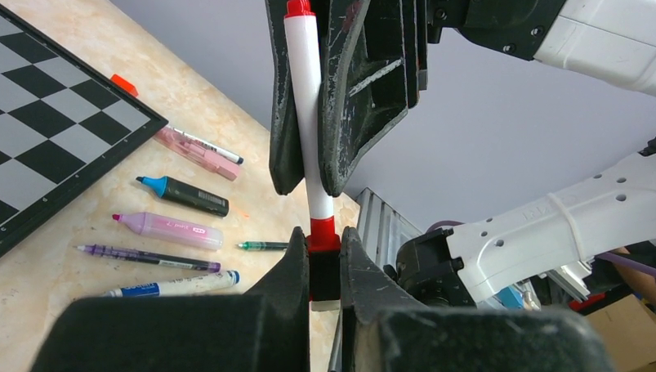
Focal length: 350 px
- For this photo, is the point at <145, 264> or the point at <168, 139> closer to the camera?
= point at <145, 264>
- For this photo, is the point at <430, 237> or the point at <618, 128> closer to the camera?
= point at <430, 237>
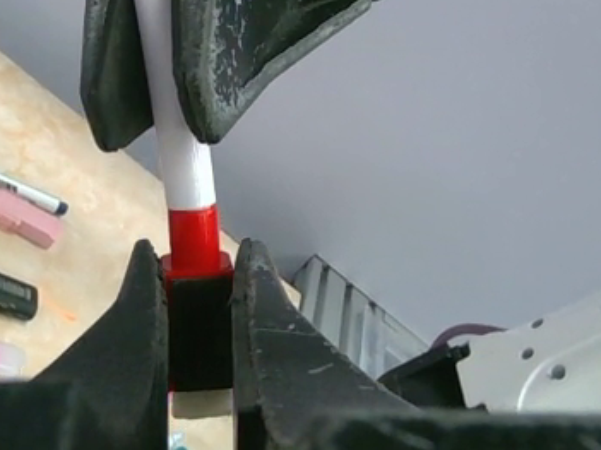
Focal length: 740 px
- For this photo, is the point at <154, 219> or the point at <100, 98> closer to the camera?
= point at <100, 98>
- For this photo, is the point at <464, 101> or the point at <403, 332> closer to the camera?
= point at <464, 101>
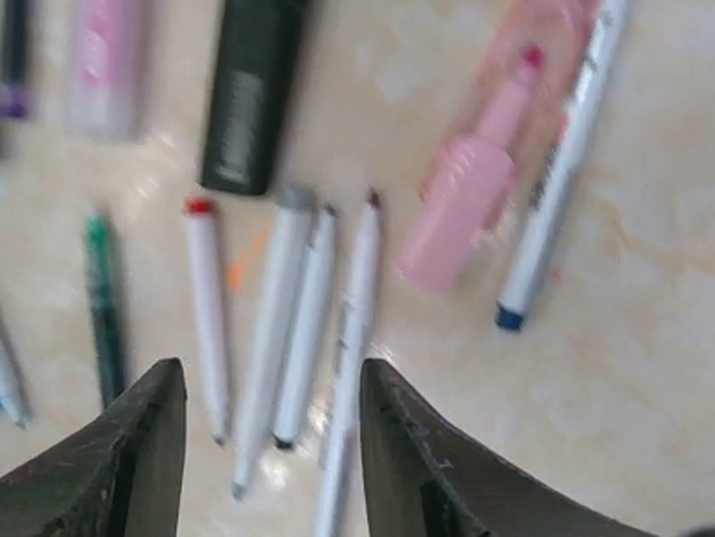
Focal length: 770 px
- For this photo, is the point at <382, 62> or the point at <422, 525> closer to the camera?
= point at <422, 525>
